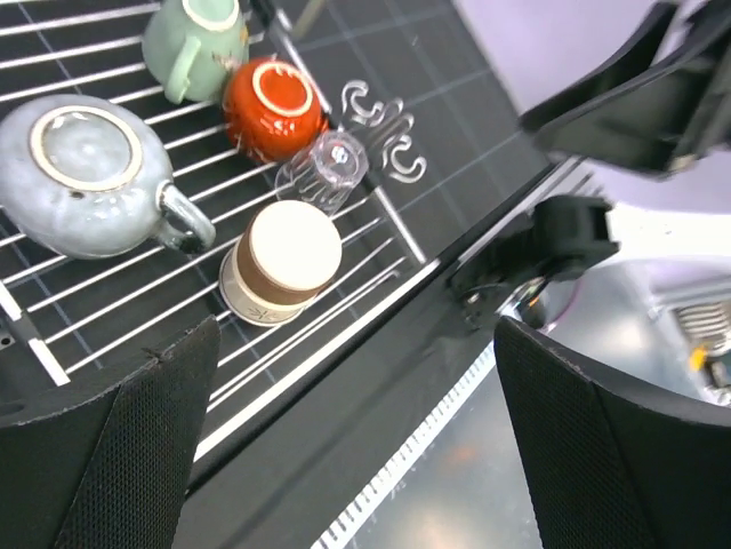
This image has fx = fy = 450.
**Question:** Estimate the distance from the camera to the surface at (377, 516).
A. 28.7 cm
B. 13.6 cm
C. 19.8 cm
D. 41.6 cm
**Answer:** D

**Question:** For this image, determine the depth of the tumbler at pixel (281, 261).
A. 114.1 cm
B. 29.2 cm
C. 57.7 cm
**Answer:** B

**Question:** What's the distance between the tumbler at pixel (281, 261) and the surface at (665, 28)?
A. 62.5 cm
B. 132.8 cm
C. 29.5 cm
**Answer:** C

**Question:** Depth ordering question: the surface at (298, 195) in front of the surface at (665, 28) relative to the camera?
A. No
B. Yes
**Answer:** A

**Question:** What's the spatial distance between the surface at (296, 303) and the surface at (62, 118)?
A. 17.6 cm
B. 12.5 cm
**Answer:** A

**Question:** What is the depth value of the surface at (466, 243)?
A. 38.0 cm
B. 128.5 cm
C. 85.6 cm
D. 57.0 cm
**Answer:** D

